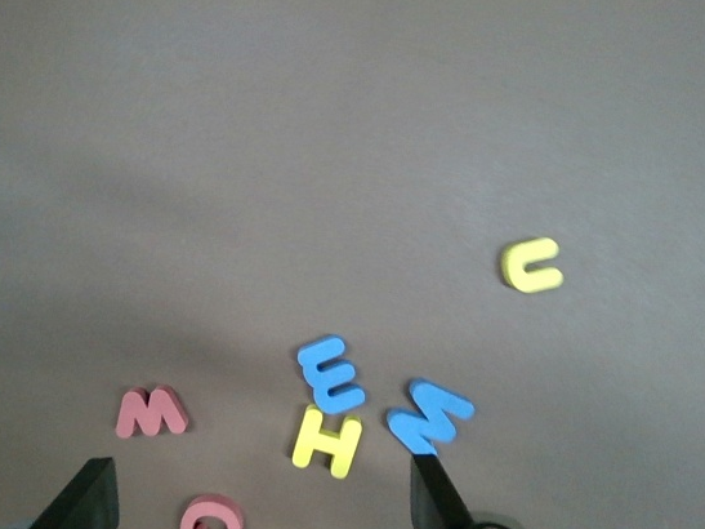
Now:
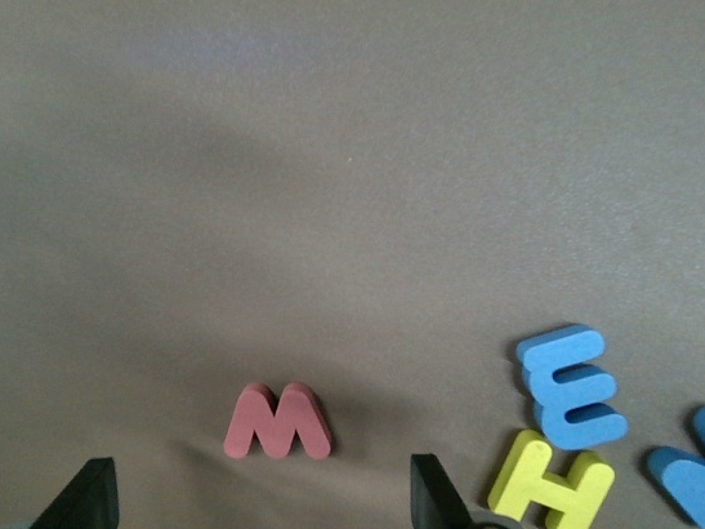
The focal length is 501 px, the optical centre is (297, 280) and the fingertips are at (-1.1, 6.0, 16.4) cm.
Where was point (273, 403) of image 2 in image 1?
[147, 399]
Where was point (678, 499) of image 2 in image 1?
[399, 438]
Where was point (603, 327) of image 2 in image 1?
[345, 334]
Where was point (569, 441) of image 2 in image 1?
[331, 408]
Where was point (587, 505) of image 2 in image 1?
[347, 448]
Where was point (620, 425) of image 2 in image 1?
[361, 395]
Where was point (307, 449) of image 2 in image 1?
[170, 428]
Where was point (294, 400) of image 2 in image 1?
[160, 396]
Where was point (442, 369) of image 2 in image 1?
[253, 368]
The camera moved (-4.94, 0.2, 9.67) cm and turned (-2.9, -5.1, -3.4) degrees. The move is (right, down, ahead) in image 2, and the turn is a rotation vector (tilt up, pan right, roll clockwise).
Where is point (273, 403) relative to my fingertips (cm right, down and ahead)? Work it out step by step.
Same point in image 1: (147, 399)
Lens distortion: small
With the camera's turn undone = (147, 399) rotated by (2.9, 5.1, 3.4) degrees = (190, 363)
Shift in x = 190 - 273 = -83 px
Pixels from centre = 190 - 297 = -107 px
Depth = (focal length × move right - pixels from centre × move ahead) / shift = (501 × (-4.94) - (-107) × 9.67) / (-83) = (-2474.94 - (-1034.69)) / (-83) = -1440.25 / (-83) = 17.4 cm
Right of the camera = (x - centre x) × depth / focal length = (273 - 297) × 17.4 / 501 = -0.8 cm
Down from the camera = (y - centre y) × depth / focal length = (403 - 280) × 17.4 / 501 = 4.3 cm
Offset = (right, down, depth) - fingertips = (-0.8, 4.3, 17.4) - (-1.1, 6.0, 16.4) = (0.3, -1.7, 1.0) cm
Is that point where the fingertips would close? maybe
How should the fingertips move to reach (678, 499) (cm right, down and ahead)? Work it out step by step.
Same point in image 1: (399, 438)
Lens distortion: small
With the camera's turn undone = (399, 438) rotated by (2.9, 5.1, 3.4) degrees = (436, 421)
Shift in x = 436 - 678 = -242 px
Pixels from centre = 436 - 297 = 139 px
Depth = (focal length × move right - pixels from centre × move ahead) / shift = (501 × (-4.94) - 139 × 9.67) / (-242) = (-2474.94 - 1344.13) / (-242) = -3819.07 / (-242) = 15.8 cm
Right of the camera ≈ 12.2 cm
Down from the camera ≈ 7.0 cm
Offset = (right, down, depth) - fingertips = (12.2, 7.0, 15.8) - (-1.1, 6.0, 16.4) = (13.3, 1.0, -0.6) cm
Is that point where the fingertips would close? no
